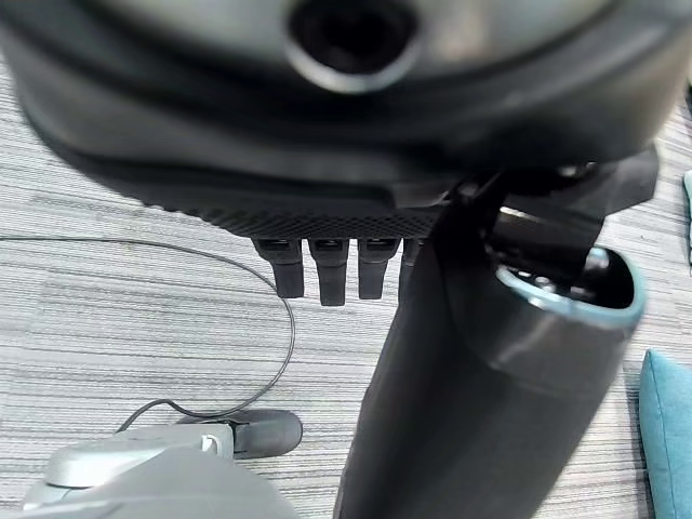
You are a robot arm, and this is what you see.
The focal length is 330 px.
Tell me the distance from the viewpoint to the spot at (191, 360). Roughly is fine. 0.56 meters.
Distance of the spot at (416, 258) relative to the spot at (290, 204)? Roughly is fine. 0.03 meters.
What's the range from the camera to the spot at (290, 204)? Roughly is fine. 0.07 meters.
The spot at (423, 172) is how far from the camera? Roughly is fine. 0.06 meters.
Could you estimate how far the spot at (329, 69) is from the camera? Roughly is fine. 0.05 meters.
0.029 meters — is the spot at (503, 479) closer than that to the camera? No.
